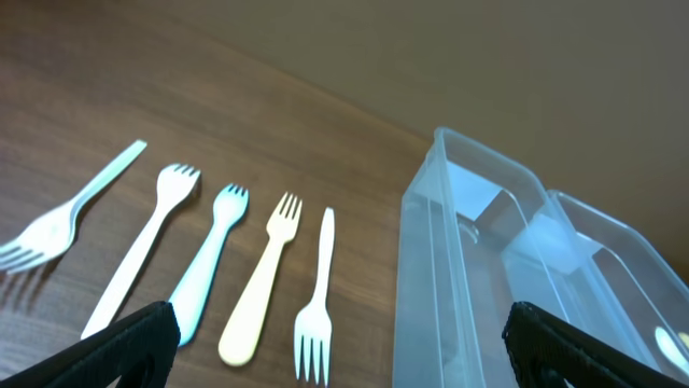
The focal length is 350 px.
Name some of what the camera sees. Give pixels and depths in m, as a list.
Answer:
- forks (264, 281): 0.260 m
- containers (452, 268): 0.214 m

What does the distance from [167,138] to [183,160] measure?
1.31 inches

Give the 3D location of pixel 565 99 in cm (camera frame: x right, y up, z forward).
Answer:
(34.2, 14.7, 53.6)

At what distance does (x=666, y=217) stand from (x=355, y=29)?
64.7 cm

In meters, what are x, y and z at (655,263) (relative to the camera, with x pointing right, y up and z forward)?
(0.328, -0.072, 0.365)

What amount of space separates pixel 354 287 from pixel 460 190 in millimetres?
199

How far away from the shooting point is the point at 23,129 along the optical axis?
0.900 feet

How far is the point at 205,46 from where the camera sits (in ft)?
1.711

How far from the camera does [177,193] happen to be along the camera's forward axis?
0.277 meters

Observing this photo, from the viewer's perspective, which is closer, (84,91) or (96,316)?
(96,316)

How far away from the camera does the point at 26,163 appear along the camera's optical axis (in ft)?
0.831

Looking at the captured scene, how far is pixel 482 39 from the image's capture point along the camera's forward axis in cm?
50.4

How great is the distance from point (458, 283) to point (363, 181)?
9.34 inches

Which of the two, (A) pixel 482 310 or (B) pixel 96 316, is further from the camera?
(A) pixel 482 310

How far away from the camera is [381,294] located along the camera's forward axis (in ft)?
0.993

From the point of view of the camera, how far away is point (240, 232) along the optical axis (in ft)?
0.952

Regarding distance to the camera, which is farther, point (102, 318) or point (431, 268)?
point (431, 268)

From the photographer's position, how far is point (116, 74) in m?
0.379
